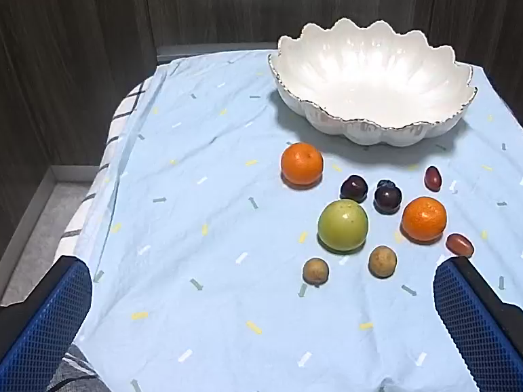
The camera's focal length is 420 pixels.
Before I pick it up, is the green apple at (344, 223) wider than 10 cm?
no
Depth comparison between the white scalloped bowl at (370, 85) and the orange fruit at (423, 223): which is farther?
the white scalloped bowl
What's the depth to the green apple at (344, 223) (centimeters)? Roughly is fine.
37 cm
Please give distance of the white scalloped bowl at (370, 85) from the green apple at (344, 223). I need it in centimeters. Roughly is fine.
31 cm
